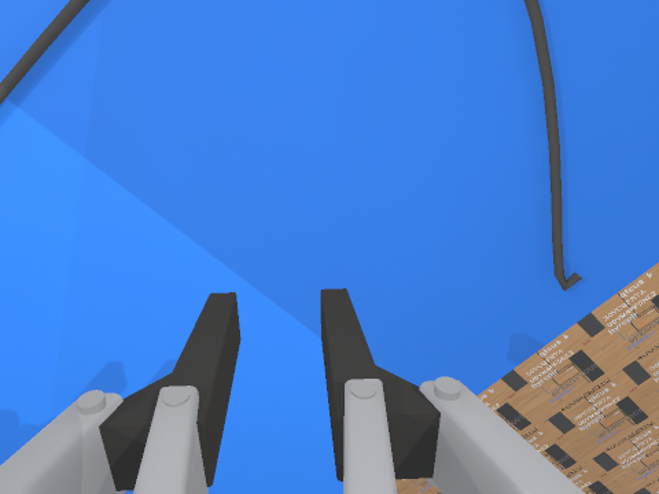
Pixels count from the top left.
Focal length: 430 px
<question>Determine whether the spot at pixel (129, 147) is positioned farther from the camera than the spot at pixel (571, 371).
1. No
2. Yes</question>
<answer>1.</answer>
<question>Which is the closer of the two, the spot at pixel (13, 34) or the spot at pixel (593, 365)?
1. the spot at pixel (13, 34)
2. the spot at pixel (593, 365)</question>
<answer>1.</answer>
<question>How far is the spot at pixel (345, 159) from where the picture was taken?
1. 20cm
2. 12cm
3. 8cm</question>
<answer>1.</answer>
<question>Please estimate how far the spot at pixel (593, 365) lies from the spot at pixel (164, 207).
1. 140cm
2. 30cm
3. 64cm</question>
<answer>1.</answer>
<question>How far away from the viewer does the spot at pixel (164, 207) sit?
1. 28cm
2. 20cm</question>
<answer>2.</answer>
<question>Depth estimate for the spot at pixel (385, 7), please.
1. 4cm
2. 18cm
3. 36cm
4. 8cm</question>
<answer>2.</answer>
